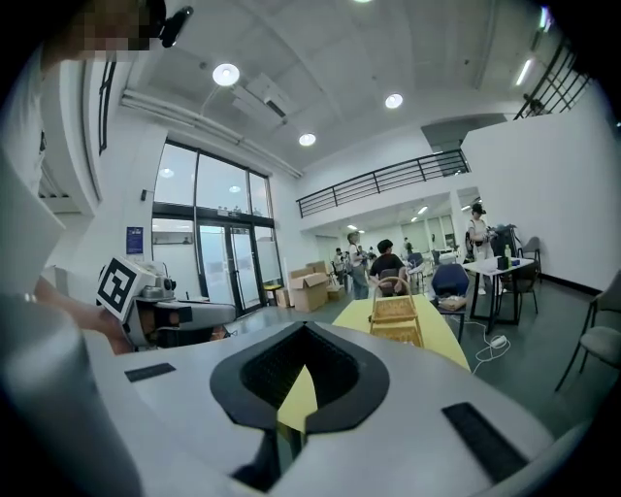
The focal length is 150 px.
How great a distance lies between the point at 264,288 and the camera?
400.3cm

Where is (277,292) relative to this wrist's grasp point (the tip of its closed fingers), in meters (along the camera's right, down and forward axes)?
(-0.780, 1.074, 3.688)

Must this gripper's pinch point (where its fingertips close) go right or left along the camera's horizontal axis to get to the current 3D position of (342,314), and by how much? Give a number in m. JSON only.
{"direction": "right", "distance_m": 0.268}

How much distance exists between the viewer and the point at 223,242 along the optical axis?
328.9 cm

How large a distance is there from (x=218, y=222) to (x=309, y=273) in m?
2.629

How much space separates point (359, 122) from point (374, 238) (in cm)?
487.9

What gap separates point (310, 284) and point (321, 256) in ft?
11.048

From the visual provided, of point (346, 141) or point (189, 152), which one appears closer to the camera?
point (189, 152)

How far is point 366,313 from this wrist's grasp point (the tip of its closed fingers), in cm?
106.1

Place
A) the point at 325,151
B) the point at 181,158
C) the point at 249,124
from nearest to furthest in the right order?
the point at 181,158 < the point at 249,124 < the point at 325,151

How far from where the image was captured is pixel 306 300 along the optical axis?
313.6cm

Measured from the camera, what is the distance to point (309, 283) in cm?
310.5

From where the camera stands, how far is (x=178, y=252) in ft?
7.854

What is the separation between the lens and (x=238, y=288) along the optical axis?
3.404 metres

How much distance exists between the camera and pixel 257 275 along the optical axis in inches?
155.08

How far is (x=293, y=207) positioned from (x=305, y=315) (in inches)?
149.88

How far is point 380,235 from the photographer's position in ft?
21.560

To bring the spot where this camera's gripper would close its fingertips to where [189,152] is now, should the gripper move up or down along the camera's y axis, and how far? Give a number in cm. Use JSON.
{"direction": "up", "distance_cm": 243.0}

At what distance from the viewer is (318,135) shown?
4182mm

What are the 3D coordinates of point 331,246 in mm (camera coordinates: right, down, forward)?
(1154, -205, 7107)

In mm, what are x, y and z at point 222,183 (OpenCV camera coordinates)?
(-2261, -1769, 3418)

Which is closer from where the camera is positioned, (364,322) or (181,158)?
(364,322)

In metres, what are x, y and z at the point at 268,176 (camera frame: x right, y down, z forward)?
(-1.377, -2.598, 4.755)

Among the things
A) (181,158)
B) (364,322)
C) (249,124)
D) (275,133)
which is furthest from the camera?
(275,133)

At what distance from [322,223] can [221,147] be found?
3868 mm

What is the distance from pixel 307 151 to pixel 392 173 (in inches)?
119.49

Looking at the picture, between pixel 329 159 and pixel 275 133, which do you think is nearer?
pixel 275 133
